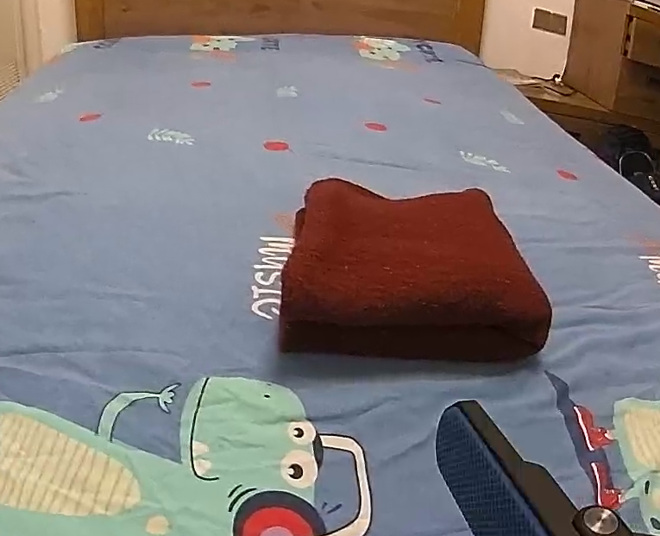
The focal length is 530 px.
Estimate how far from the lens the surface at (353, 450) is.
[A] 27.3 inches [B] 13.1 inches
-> B
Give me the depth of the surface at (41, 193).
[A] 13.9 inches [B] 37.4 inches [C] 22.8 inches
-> C
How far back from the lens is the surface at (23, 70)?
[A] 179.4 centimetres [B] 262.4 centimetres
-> A
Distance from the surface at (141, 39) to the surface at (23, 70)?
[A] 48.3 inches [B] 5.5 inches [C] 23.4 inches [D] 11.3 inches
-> C
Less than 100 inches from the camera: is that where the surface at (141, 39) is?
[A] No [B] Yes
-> B
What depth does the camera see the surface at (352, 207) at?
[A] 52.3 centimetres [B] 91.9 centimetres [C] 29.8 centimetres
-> A
